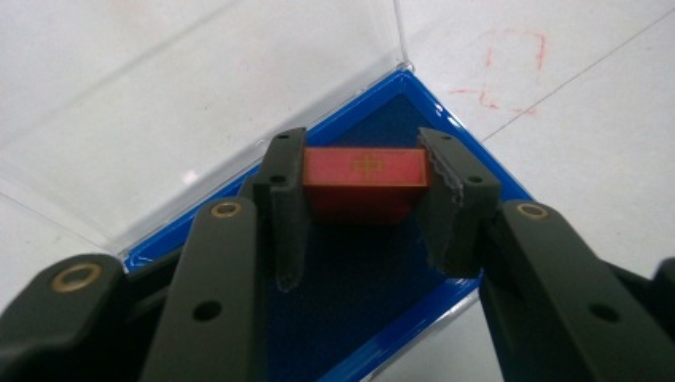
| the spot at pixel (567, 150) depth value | 0.142 metres |
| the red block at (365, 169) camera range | 0.098 metres |
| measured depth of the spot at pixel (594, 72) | 0.152 metres |
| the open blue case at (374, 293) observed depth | 0.117 metres |
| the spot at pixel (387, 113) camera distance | 0.138 metres |
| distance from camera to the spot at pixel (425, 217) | 0.101 metres |
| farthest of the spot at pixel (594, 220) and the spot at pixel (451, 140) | the spot at pixel (594, 220) |
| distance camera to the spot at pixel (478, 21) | 0.166 metres |
